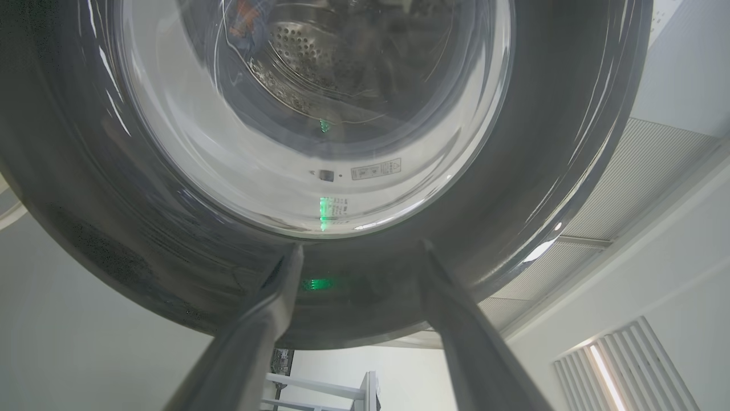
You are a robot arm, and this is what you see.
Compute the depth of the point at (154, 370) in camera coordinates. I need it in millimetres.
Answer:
654 mm.
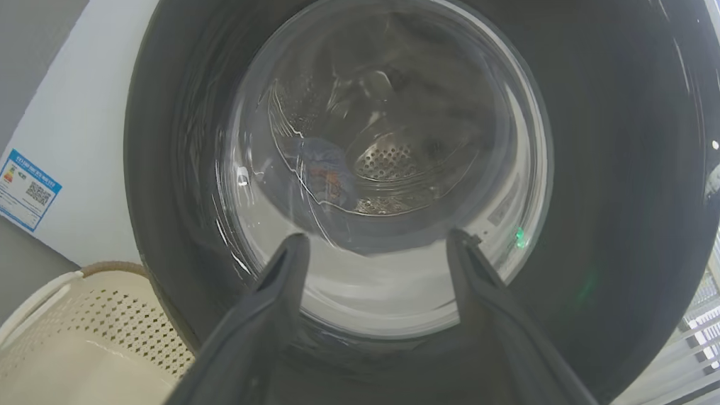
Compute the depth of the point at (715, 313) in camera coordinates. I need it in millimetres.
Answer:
1267 mm.
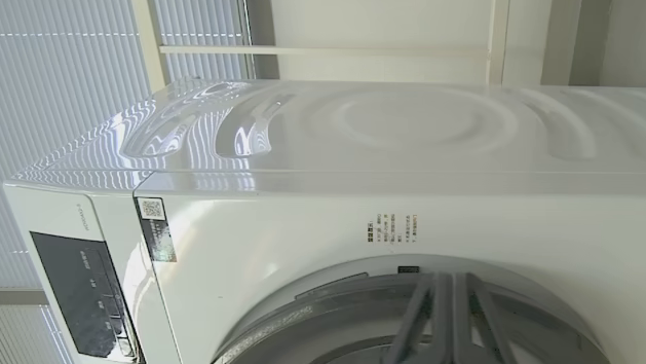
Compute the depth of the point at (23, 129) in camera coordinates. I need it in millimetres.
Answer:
1458 mm.
